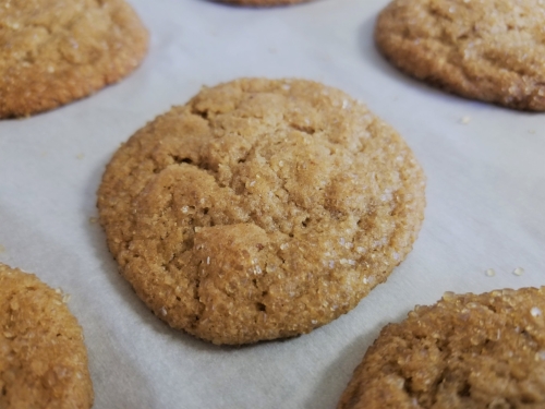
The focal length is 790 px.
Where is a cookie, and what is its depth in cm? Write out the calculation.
Pixel: (262, 209)
Edge pixels: (108, 236), (422, 180)
Apparent size = √((422 - 108)² + (236 - 180)²) = 319 px
True size ≈ 7.3 cm
Depth = focal length · true size / apparent size = 790 · 7.3 / 319 = 18.1 cm
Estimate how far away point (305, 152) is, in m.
0.18
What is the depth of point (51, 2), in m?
0.23
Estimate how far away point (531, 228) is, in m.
0.19
